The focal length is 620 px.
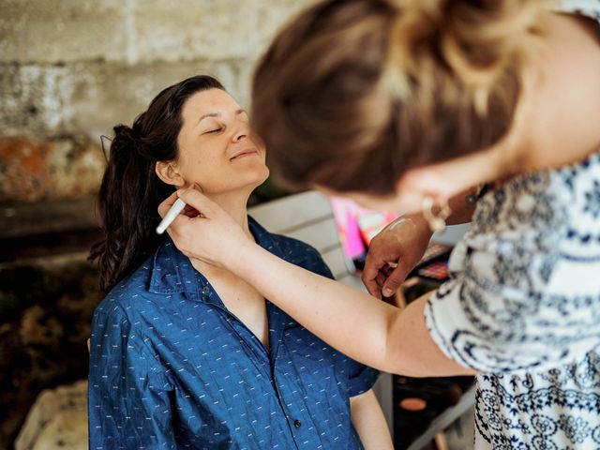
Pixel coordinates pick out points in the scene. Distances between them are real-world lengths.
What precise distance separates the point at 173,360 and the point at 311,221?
4.14ft

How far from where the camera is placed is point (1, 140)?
7.97 feet

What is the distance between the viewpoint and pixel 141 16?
8.50 feet

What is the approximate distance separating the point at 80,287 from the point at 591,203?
2.22 m

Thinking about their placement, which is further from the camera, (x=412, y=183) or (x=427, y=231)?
(x=427, y=231)

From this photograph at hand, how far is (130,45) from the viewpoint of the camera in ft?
8.58

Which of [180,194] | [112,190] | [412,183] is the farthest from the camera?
[112,190]

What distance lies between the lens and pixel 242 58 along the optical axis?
114 inches

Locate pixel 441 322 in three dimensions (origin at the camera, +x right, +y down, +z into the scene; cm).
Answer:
(20, 14, 88)

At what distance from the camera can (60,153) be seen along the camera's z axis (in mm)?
2547

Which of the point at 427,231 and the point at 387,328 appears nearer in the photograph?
the point at 387,328

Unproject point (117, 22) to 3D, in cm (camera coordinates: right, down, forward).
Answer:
(-75, -83, 255)

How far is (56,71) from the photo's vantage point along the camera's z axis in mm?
2502

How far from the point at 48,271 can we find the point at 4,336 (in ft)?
0.96

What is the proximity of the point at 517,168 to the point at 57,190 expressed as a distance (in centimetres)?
217

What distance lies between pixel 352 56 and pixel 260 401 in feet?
2.95

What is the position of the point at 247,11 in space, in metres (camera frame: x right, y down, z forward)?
(-0.24, -0.98, 2.85)

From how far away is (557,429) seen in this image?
1.07 m

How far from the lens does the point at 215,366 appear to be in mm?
1349

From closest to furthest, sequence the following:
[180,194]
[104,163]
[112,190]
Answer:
[180,194], [112,190], [104,163]

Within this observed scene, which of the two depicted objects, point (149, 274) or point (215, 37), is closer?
point (149, 274)

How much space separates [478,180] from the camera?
81 centimetres

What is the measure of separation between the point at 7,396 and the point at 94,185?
35.3 inches
